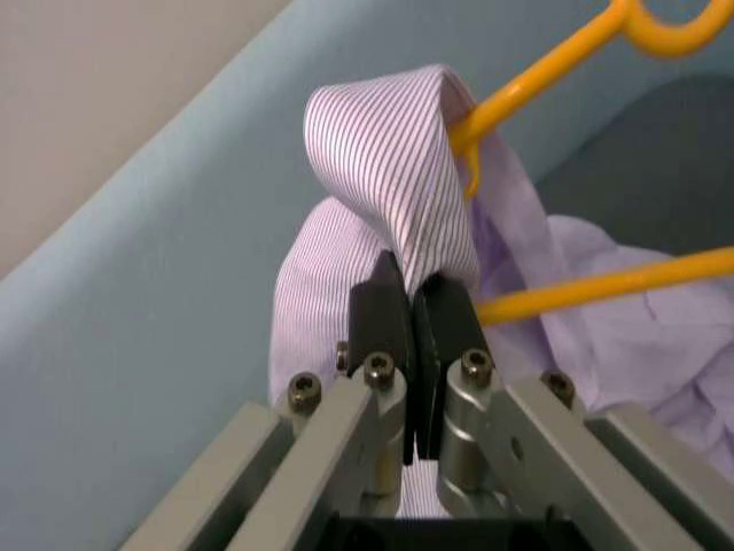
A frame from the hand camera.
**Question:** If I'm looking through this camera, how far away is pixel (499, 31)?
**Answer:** 52.2 cm

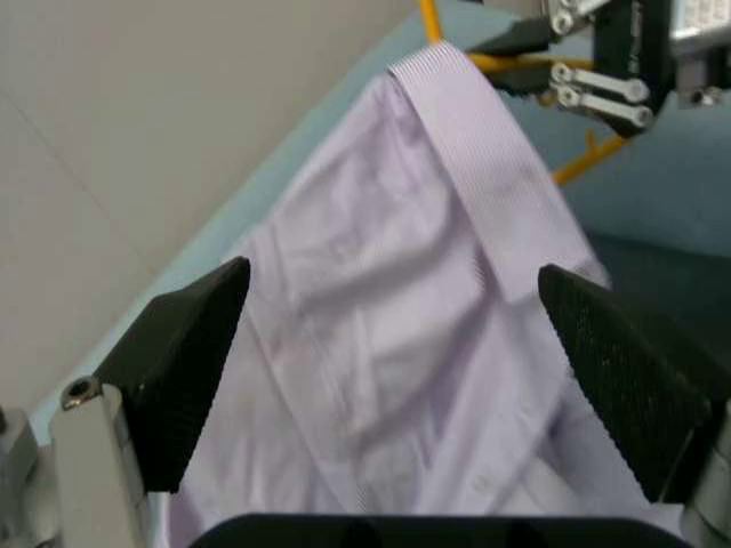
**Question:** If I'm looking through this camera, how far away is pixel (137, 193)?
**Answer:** 58.1 cm

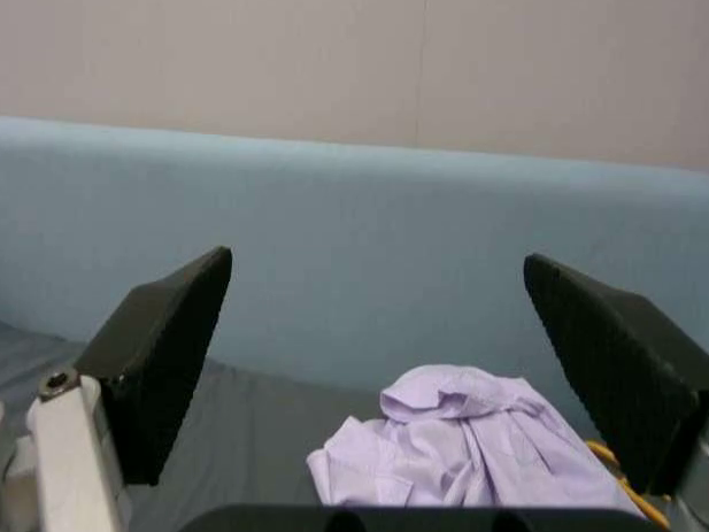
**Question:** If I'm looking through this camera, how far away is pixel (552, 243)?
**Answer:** 71.3 cm

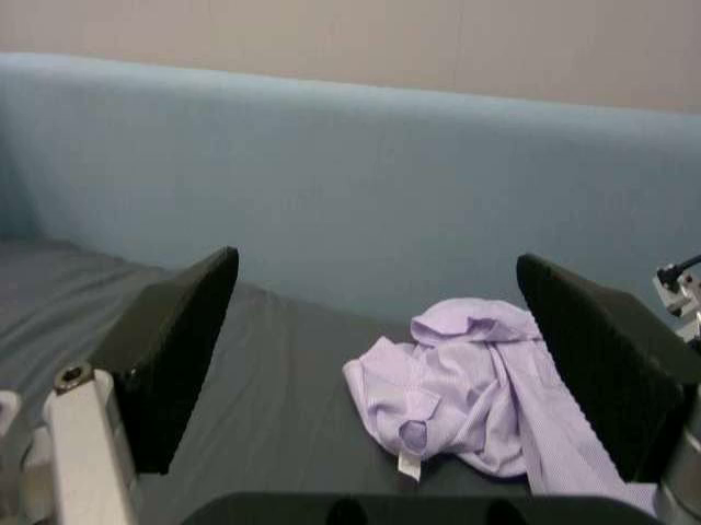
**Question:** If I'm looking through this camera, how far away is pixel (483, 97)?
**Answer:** 72.1 cm

